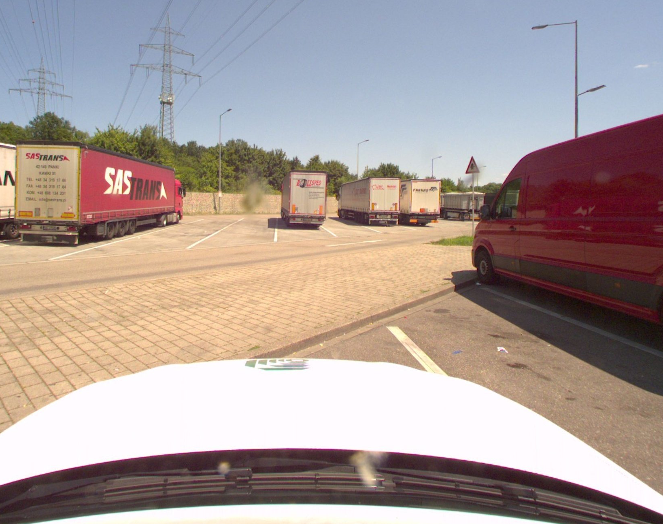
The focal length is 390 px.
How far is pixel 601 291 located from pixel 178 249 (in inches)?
514

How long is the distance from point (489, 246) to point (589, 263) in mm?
2830

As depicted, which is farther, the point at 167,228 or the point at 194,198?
the point at 194,198

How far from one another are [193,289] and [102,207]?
39.2 feet

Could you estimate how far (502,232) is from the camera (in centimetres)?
789

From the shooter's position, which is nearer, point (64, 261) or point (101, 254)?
point (64, 261)

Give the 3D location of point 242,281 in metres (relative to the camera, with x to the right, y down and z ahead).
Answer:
(-1.75, 0.36, 7.42)

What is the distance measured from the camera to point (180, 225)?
27118 millimetres

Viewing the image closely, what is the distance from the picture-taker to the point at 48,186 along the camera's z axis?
13.3 meters

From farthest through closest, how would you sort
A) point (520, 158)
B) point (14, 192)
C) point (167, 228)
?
point (167, 228) → point (14, 192) → point (520, 158)

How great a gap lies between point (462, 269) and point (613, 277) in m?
4.62

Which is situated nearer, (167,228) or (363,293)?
(363,293)

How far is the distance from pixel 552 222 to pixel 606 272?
119cm

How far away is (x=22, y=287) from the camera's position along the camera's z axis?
22.7ft

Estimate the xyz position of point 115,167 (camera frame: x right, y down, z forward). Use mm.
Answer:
(-10021, -4243, 16378)

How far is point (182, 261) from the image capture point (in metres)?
11.0

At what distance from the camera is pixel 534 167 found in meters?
6.91

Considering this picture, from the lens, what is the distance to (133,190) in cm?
1880

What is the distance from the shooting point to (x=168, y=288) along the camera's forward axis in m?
6.60

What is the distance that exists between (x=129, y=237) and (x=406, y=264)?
14250 mm

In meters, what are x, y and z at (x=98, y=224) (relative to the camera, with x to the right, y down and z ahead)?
(-9.76, -1.46, 15.04)

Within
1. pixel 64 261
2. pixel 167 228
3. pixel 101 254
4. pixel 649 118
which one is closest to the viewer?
pixel 649 118

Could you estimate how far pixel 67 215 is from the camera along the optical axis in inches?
534
